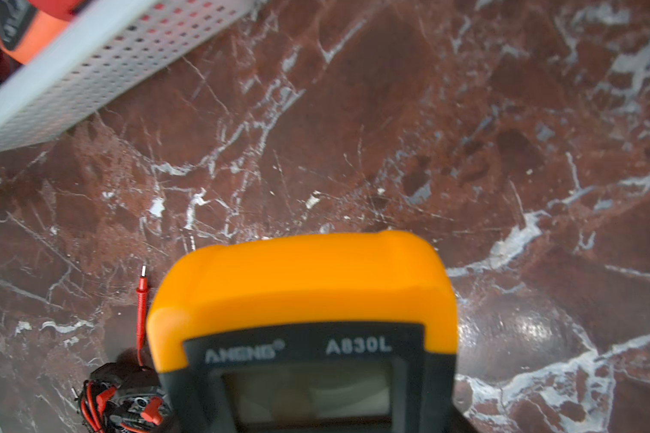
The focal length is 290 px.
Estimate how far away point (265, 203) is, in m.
0.233
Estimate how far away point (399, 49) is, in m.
0.177
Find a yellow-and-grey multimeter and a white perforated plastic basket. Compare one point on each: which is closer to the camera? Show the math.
Yellow-and-grey multimeter: pixel (303, 331), depth ≈ 5.6 cm
White perforated plastic basket: pixel (206, 2), depth ≈ 16.2 cm
Comparison: 5.6 < 16.2
Closer: yellow-and-grey multimeter
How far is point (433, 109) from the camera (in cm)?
17.7
